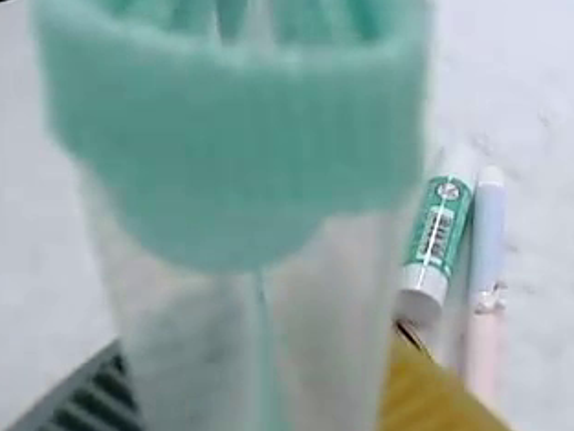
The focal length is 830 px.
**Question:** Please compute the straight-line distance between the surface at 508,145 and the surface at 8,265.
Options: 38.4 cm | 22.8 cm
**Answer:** 22.8 cm

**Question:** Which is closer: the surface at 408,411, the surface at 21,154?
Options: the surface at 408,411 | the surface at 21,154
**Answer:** the surface at 408,411

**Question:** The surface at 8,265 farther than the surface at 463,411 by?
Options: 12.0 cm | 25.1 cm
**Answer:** 25.1 cm

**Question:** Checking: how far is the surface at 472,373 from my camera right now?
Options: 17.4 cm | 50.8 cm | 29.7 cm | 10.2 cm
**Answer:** 29.7 cm

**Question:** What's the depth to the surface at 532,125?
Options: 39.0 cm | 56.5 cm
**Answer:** 39.0 cm

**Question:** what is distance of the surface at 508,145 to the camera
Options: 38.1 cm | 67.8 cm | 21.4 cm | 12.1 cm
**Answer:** 38.1 cm

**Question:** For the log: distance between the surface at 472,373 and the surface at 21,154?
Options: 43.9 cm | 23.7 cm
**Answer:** 23.7 cm

